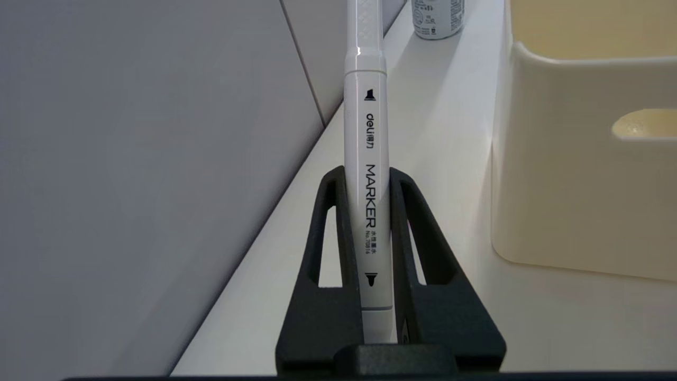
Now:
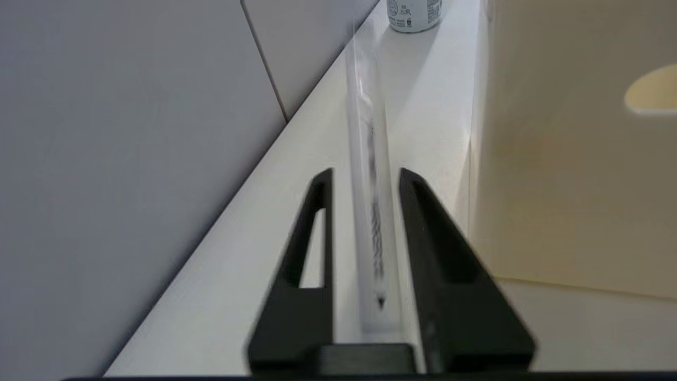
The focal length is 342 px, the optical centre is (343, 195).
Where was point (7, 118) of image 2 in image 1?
[131, 139]
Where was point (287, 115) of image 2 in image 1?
[325, 119]
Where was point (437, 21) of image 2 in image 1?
[459, 28]
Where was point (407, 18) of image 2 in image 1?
[432, 26]
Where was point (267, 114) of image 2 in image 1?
[308, 120]
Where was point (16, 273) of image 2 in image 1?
[135, 258]
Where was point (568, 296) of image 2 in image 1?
[577, 276]
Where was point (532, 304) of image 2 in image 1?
[546, 283]
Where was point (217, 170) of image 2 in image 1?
[269, 172]
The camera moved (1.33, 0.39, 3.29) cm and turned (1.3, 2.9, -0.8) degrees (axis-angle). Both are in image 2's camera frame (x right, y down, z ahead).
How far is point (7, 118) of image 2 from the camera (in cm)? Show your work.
Match in image 1: (131, 139)
Lens distortion: small
Corrected for the turn = (131, 139) rotated by (-1.3, -2.9, 0.8) degrees = (108, 142)
Disparity in x = 108 - 7 = 101 px
Pixels from centre = 108 - 343 = -235 px
Depth = (focal length * move right - pixels from centre * move ahead) / disparity = (342 * 1.33 - (-235) * 3.29) / 101 = (454.86 - (-773.15)) / 101 = 1228.01 / 101 = 12.2 cm
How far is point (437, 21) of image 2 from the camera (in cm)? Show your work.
Match in image 1: (459, 28)
Lens distortion: small
Corrected for the turn = (459, 28) rotated by (-1.3, -2.9, 0.8) degrees = (441, 41)
Disparity in y = 41 - 21 = 20 px
Pixels from centre = 41 - 195 = -154 px
Depth = (focal length * move down - pixels from centre * move ahead) / disparity = (342 * 0.39 - (-154) * 3.29) / 20 = (133.38 - (-506.66)) / 20 = 640.04 / 20 = 32.0 cm
